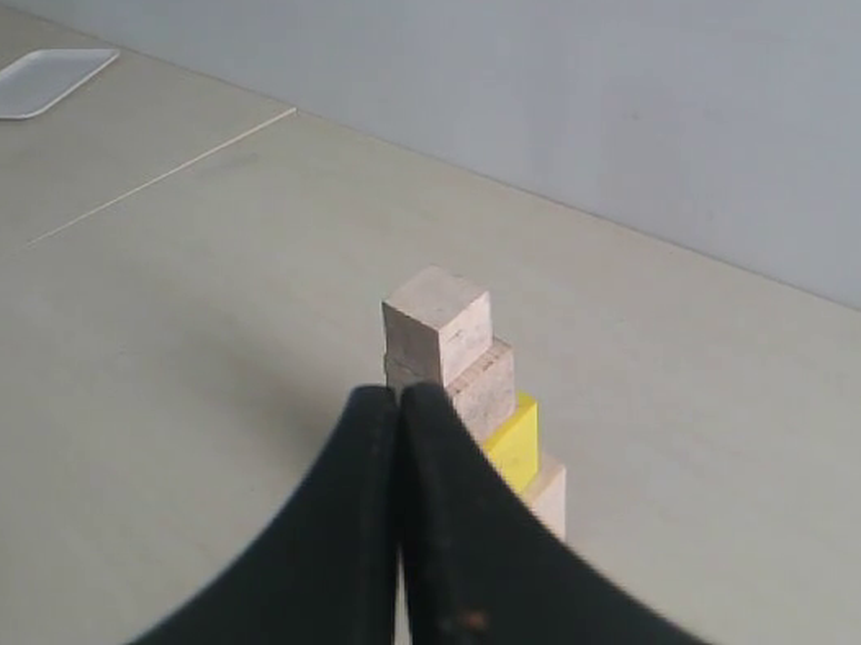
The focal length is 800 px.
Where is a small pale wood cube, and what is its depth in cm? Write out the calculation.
Location: (436, 316)
Endpoints: (395, 361), (480, 287)
Size in pixels = sqrt((480 - 395)**2 + (361 - 287)**2) = 113 px
True size ~ 6.2 cm
Depth = focal length * true size / size in pixels = 800 * 6.2 / 113 = 43.9 cm
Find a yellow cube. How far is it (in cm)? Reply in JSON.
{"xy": [513, 447], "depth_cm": 44.5}
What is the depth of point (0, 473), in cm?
63.7
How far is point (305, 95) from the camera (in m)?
1.05
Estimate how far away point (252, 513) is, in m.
0.58
